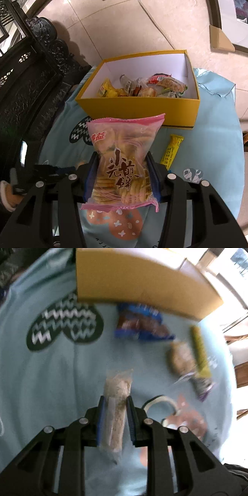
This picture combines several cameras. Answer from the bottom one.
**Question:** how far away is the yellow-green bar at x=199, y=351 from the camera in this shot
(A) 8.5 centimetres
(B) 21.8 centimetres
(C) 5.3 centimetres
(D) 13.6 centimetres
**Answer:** B

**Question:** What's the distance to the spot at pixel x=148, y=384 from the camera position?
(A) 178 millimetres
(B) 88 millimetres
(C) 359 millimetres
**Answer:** A

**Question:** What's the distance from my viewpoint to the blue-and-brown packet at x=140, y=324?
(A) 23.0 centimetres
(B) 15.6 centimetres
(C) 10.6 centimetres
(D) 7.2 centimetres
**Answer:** B

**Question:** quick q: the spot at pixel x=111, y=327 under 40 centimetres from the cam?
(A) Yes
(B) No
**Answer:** A

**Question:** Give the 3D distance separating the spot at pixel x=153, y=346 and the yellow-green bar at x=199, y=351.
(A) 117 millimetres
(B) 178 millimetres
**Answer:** A

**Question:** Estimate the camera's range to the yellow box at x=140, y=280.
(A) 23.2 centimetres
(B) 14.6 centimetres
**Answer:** B

